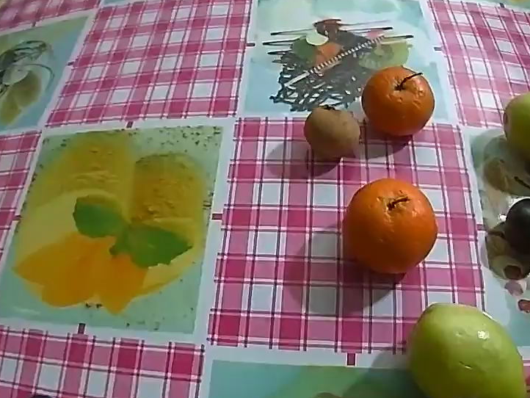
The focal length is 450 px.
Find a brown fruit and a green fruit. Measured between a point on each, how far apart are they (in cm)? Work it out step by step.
Brown fruit: at (329, 128), depth ≈ 20.1 cm
Green fruit: at (459, 354), depth ≈ 14.4 cm
Difference in the image plane ≈ 10.2 cm
Depth difference = 20.1 - 14.4 = 5.7 cm
Distance = √(difference in the image plane² + depth difference²) = √(10.2² + 5.7²) = 11.7 cm
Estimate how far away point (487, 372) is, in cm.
14.0
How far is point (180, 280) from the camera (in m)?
0.20
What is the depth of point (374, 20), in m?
0.26
